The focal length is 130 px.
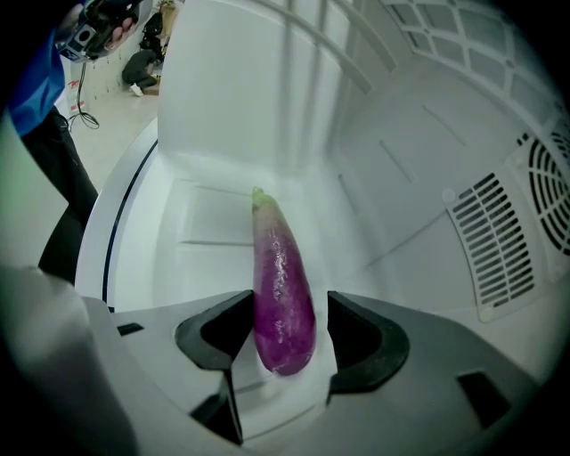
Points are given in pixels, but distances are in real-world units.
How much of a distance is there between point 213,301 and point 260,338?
0.038 metres

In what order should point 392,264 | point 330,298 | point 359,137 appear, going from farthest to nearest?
point 359,137 > point 392,264 > point 330,298

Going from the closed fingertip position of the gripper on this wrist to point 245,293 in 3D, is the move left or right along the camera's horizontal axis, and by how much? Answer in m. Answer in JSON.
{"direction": "left", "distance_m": 0.021}

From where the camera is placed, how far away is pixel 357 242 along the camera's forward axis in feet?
0.422

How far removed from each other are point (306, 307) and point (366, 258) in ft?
0.261

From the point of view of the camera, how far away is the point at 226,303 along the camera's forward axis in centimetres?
6.9

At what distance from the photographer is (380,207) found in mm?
112

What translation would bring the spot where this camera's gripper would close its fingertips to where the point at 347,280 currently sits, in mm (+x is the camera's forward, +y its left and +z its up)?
(25, -72, -5)

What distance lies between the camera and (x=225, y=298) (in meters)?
0.074

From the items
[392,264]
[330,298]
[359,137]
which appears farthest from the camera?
[359,137]

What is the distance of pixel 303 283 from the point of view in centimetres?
9.0

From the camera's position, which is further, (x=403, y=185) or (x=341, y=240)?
(x=341, y=240)

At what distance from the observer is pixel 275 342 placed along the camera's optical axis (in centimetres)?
6.6

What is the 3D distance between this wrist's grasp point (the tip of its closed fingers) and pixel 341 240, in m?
0.085

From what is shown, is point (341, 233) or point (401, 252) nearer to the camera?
point (401, 252)

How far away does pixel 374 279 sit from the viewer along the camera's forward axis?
0.111 m

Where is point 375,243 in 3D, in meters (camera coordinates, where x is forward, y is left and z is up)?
(0.114, -0.084, -0.017)

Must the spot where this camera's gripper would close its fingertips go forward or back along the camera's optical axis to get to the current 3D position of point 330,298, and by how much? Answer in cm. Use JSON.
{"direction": "back", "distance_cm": 2.8}

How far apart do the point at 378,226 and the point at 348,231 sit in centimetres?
3.2

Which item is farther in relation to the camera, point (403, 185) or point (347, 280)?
point (347, 280)

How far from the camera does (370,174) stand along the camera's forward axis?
12.0 centimetres

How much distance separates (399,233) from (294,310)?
106 mm

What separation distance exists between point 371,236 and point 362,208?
0.096ft

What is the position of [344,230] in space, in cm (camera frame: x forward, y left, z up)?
(14.1, -6.3, -0.5)

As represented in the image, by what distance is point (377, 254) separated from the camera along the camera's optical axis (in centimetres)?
11.2

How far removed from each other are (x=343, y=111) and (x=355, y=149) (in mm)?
47

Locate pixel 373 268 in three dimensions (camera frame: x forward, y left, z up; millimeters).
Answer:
(113, -83, -41)
